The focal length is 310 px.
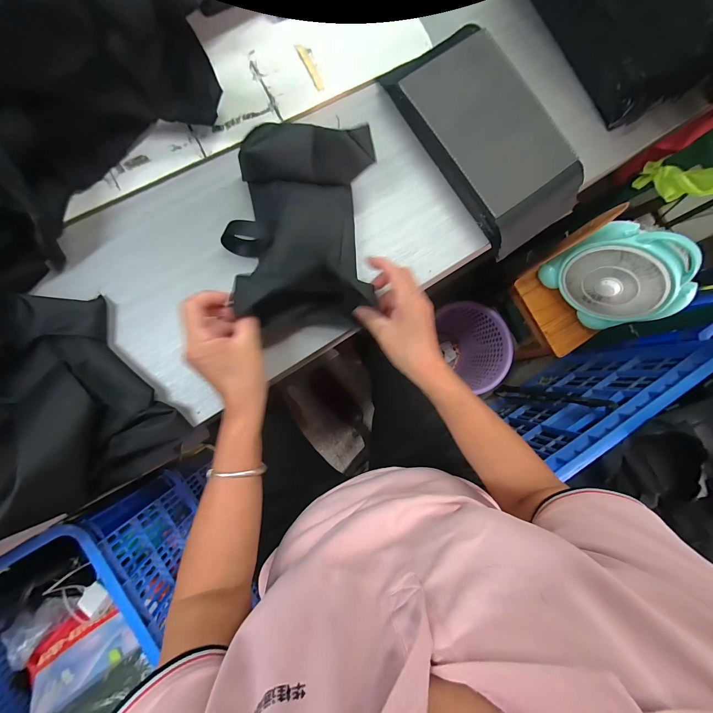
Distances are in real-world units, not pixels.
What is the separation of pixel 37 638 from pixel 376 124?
1150 mm

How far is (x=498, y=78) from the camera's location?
0.412m

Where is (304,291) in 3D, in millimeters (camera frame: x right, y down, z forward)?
(-59, -74, 351)

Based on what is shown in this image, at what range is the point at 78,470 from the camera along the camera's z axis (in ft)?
1.068

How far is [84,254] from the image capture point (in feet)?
1.280

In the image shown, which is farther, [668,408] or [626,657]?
[668,408]

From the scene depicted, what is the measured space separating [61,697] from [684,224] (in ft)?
7.067

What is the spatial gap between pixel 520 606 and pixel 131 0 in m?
0.530

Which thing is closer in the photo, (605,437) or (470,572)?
(470,572)

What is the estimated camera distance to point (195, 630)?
0.922 ft

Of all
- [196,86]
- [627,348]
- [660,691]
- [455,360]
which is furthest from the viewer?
[455,360]

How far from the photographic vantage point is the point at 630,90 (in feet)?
1.388

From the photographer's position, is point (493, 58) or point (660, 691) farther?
point (493, 58)

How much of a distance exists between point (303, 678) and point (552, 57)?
2.531 feet

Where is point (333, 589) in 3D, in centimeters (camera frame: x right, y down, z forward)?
(-1.8, 18.1, 24.0)

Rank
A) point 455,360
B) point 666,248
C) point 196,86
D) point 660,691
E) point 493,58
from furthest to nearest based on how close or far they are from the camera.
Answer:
point 455,360 → point 666,248 → point 493,58 → point 196,86 → point 660,691

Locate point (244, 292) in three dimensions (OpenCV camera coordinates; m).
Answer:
(-0.117, -0.067, 0.323)

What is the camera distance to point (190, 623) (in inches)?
11.10

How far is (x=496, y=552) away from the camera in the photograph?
0.754 ft

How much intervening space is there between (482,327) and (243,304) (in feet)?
2.753

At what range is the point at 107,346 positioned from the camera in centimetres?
38.1

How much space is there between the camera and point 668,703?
5.48 inches

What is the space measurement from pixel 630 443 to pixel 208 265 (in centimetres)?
81.2
